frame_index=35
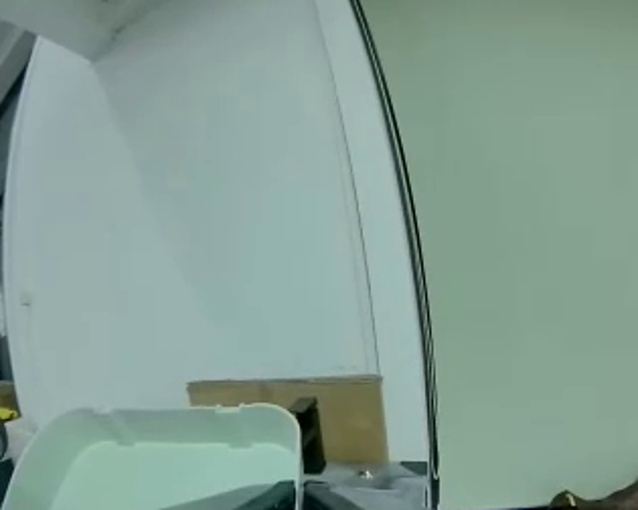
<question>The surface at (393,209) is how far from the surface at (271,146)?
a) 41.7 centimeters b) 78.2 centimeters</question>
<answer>a</answer>
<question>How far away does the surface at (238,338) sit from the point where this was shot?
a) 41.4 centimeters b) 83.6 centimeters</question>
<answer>b</answer>
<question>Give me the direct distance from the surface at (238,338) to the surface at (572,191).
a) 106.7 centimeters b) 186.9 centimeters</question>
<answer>a</answer>
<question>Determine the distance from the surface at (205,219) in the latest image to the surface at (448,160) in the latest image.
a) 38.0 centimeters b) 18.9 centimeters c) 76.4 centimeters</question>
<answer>c</answer>
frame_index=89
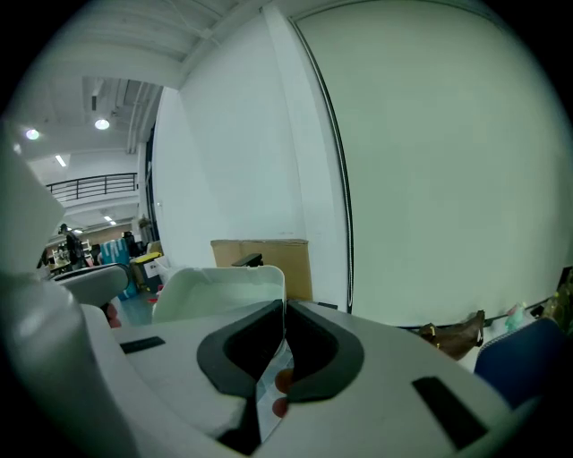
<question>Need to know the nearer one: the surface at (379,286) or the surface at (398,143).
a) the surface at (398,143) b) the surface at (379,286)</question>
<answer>a</answer>
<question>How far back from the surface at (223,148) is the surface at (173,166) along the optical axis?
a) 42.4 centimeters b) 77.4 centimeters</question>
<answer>a</answer>
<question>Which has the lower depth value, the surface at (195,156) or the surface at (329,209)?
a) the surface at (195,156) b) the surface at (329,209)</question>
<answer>b</answer>
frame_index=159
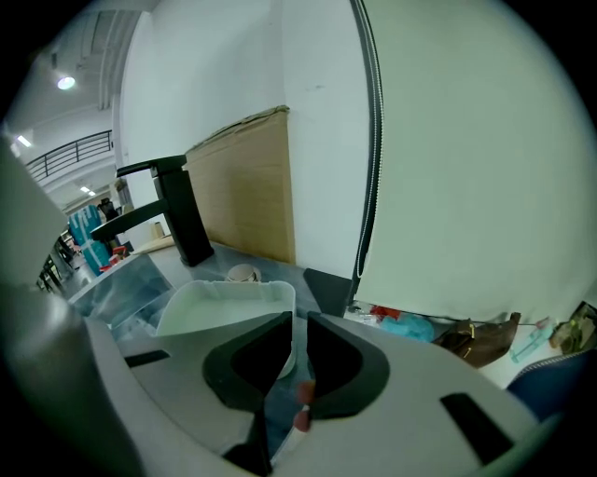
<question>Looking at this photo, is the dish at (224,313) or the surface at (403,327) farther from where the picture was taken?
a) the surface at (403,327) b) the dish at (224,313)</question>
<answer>a</answer>
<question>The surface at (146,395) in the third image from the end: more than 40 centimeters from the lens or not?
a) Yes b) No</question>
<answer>a</answer>
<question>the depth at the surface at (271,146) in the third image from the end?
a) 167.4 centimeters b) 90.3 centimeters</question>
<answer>b</answer>
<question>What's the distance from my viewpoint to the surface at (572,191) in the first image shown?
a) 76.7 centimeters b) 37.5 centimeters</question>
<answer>a</answer>
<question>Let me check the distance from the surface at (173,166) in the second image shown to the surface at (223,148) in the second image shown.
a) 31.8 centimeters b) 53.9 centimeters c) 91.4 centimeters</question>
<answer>c</answer>
